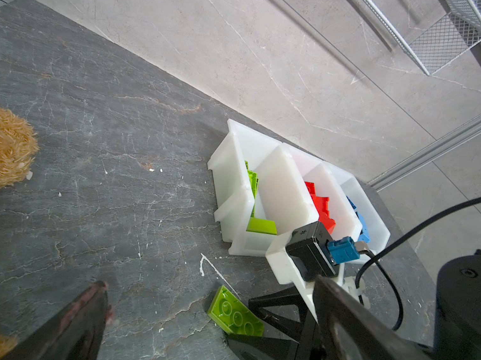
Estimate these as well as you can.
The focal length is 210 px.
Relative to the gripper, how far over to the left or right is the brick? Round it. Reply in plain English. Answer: My estimate is 3 centimeters to the right.
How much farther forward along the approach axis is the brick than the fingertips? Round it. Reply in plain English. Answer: It's 8 centimeters.
